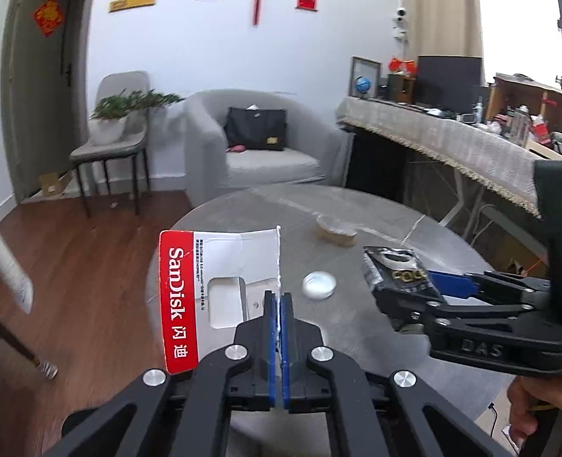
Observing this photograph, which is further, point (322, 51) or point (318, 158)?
point (322, 51)

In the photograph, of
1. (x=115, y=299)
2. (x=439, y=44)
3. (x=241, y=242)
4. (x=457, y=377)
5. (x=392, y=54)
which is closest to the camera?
(x=241, y=242)

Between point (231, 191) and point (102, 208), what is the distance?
983 mm

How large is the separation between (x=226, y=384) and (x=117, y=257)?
4.029 ft

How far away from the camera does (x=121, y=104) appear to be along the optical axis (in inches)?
40.63

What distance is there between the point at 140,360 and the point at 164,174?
130.3 centimetres

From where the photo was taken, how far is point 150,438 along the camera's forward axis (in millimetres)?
45

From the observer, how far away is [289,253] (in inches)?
12.94

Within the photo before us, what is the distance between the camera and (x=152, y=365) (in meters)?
0.650

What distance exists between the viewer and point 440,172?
55.34 inches

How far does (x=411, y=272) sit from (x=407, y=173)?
1758mm

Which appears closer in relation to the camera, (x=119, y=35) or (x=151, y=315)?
(x=151, y=315)

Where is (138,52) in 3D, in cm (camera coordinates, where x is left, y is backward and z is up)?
(86.5, -120.1, 107.8)

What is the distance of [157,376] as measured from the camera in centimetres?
6.3

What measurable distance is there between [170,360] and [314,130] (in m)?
1.318

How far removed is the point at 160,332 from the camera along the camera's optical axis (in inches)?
7.96

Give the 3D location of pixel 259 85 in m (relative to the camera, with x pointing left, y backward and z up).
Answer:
(0.130, -1.509, 0.895)

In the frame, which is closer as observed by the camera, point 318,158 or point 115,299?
point 115,299

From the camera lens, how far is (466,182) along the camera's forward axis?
1.040 meters

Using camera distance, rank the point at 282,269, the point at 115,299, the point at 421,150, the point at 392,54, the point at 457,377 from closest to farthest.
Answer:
the point at 457,377
the point at 282,269
the point at 115,299
the point at 421,150
the point at 392,54

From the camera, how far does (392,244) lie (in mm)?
366

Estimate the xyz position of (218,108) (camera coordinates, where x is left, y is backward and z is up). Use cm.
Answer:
(33.4, -130.3, 64.2)

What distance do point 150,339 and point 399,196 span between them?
5.813 feet
